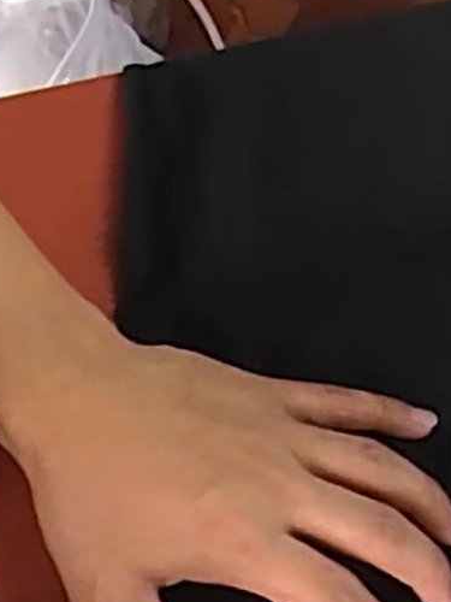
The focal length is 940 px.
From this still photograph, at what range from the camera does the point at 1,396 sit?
0.327 m

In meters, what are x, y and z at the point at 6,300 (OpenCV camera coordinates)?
(-0.076, -0.001, 0.325)

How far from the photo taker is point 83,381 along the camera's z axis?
33.1cm

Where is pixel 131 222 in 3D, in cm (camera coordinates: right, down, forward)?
(-4.1, -3.4, 40.4)

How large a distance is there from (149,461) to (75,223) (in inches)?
5.09

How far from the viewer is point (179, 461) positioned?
12.97 inches

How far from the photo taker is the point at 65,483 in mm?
330

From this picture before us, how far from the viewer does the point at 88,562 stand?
0.332m

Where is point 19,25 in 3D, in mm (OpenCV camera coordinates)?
(-251, -335, 1115)

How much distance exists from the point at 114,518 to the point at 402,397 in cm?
12.6

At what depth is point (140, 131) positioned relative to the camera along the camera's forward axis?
404mm

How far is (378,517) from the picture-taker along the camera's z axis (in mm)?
342

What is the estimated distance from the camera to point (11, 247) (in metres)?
0.331

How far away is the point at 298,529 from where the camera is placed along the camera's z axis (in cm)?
33.4
